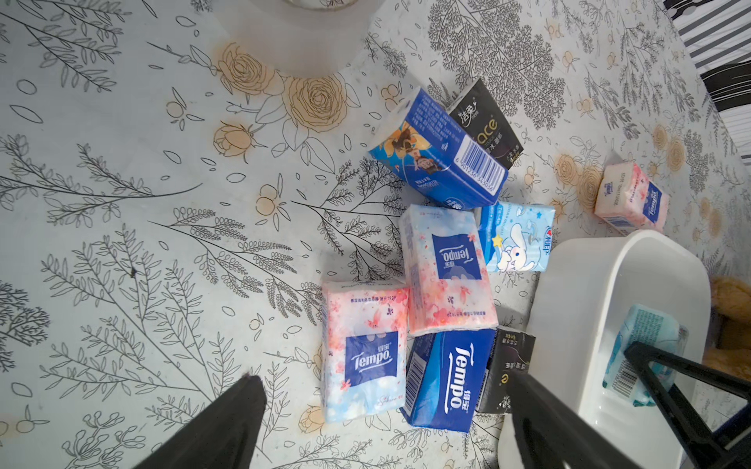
the corner pink packet at (363, 378) end-to-end length ... 0.076 m
the corner pink packet at (363, 378) grip opening ... 0.050 m
depth to the barcode packet at (421, 144) ... 0.142 m
more distant: the small black packet at (475, 113) or the corner pink packet at (363, 378) ... the small black packet
